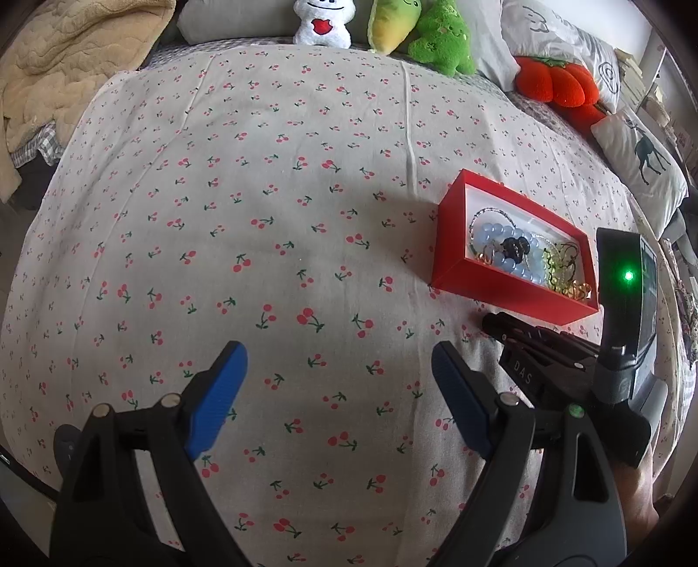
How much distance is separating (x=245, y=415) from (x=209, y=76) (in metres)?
0.42

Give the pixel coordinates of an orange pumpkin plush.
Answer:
(554, 83)

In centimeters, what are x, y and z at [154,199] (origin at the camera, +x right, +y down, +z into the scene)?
(-18.0, -7.4, 21.2)

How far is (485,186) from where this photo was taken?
209 mm

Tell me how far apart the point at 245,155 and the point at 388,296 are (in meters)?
0.19

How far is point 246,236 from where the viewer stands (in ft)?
0.67

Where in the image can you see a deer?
(645, 161)

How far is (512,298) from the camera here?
19.7 centimetres

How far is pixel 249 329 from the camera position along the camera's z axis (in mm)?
172

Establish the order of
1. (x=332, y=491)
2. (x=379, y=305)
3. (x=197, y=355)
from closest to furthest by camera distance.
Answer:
(x=332, y=491) → (x=197, y=355) → (x=379, y=305)

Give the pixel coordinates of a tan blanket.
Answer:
[65, 65]

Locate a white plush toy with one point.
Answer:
(323, 24)

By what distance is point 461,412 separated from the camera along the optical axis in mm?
78

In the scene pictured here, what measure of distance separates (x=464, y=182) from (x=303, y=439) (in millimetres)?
226

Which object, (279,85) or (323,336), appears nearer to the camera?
(323,336)

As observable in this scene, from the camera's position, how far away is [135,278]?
0.17 m

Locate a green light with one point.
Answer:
[628,275]

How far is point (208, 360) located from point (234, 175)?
0.557ft

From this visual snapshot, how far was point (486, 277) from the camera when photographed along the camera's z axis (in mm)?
180

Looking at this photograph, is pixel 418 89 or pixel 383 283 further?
pixel 418 89

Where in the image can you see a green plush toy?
[443,37]

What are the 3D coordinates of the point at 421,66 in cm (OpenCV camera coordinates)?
(18.1, -44.9, 43.0)

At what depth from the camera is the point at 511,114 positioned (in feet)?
1.09
